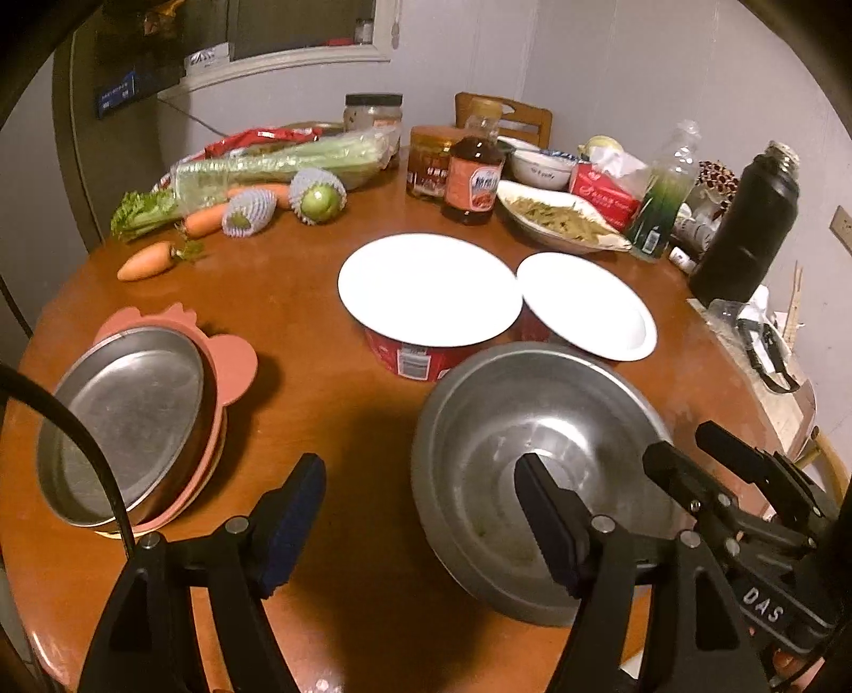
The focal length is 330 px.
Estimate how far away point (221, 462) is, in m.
0.156
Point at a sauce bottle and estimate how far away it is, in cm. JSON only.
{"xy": [477, 160], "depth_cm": 29.0}
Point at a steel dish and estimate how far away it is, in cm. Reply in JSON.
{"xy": [519, 398], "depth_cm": 17.9}
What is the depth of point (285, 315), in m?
0.232
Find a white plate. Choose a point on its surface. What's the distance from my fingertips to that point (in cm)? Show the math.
Where the fingertips would meet: at (422, 457), depth ≈ 13.1 cm
White plate: at (424, 289), depth ≈ 19.3 cm
Ahead = object depth - fingertip depth = 19.3 - 13.1 = 6.2 cm
Right of the fingertips ≈ 0.1 cm
Down from the fingertips ≈ -8.4 cm
Total distance = sqrt(ahead^2 + right^2 + down^2) = sqrt(6.2^2 + 0.1^2 + (-8.4)^2) = 10.4 cm
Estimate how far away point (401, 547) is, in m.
0.144
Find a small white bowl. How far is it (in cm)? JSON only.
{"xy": [533, 169], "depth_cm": 42.7}
